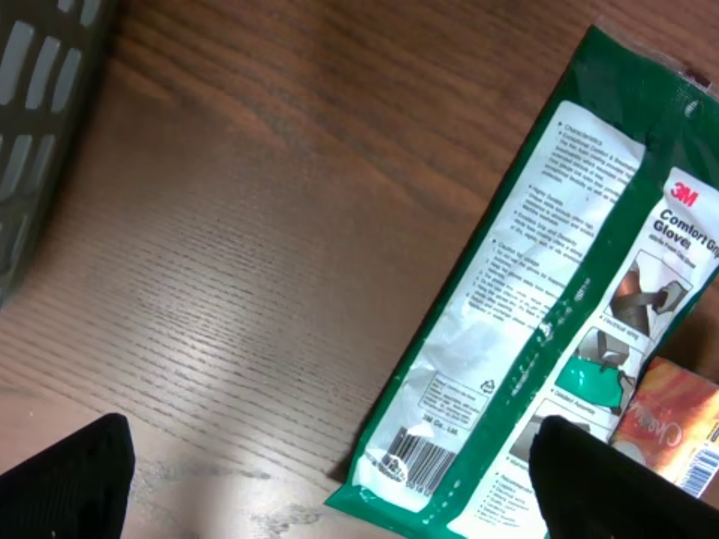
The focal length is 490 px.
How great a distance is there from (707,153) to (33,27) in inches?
12.33

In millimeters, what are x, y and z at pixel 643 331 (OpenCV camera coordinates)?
(155, 34, 275)

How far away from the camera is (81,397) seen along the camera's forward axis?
26.8cm

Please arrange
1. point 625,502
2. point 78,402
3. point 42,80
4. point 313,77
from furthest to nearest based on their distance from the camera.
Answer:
1. point 78,402
2. point 313,77
3. point 42,80
4. point 625,502

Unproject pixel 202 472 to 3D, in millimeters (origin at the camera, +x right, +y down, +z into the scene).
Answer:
(-94, 121, 285)

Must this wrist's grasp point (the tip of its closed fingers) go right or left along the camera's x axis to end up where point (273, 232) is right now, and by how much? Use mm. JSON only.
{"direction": "left", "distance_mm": 40}

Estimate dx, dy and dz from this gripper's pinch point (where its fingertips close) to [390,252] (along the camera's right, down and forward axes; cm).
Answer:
(2.3, -4.3, 17.4)

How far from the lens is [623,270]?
267mm

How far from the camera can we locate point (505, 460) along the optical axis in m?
0.28

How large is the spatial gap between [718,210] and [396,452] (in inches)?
8.68

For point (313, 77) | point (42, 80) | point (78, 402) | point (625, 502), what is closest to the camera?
point (625, 502)

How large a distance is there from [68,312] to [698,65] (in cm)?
36.4

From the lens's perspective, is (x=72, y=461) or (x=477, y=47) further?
(x=477, y=47)

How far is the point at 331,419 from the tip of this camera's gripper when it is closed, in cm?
19.9

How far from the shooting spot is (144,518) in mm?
287

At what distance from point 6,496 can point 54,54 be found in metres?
0.16

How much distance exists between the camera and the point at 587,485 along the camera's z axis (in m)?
0.08

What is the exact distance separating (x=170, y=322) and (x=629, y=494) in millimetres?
243

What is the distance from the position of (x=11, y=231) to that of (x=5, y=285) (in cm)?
3.5

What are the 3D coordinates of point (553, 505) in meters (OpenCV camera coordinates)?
(0.035, 0.043, 0.089)

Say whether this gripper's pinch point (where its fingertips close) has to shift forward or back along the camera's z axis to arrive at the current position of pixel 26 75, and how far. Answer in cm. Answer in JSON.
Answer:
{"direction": "forward", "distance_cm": 5.9}

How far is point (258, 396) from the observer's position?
278mm

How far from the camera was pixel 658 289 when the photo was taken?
272 millimetres

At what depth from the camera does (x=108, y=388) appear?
0.27m

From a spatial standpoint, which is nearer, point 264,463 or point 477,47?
point 477,47

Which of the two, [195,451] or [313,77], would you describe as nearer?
[313,77]

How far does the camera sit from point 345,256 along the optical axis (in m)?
0.27
